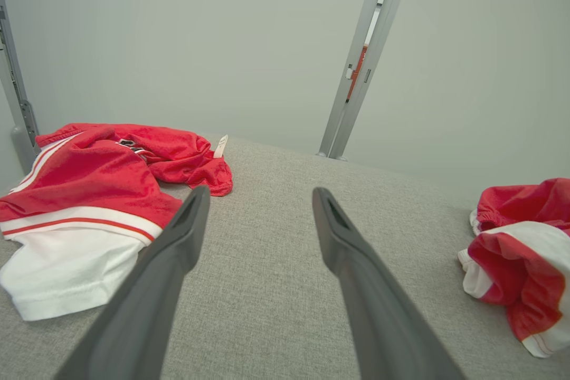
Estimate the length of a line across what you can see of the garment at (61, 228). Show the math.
Real size: about 22.9 cm
Opposite edges: (0, 284), (172, 129)
Size in pixels = sqrt((172 - 0)^2 + (284 - 129)^2) = 232 px
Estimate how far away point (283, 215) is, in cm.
30.3
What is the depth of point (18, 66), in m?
0.801
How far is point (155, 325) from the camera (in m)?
0.061
